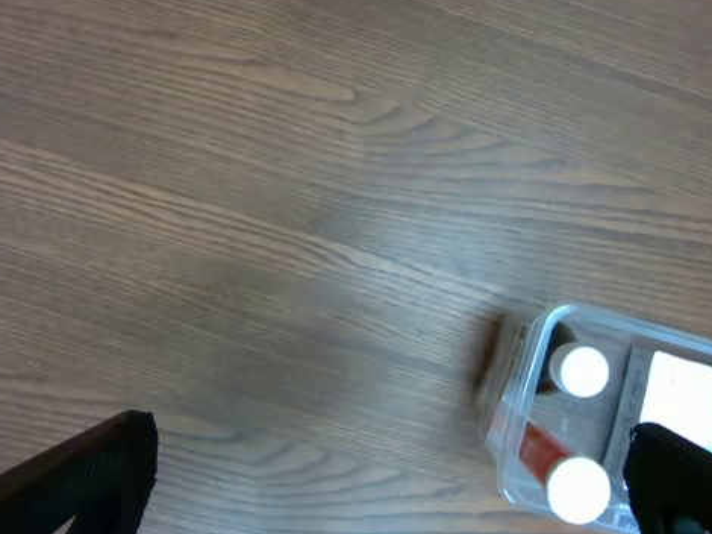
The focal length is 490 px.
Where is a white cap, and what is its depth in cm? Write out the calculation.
Location: (577, 481)
Endpoints: (547, 490), (609, 490)
Size in pixels = 609 - 547 = 62 px
Real size ≈ 3.4 cm
Distance = focal length * real size / size in pixels = 490 * 3.4 / 62 = 26.9 cm
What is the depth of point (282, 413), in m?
0.384
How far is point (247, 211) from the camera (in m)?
0.386
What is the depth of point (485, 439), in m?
0.347
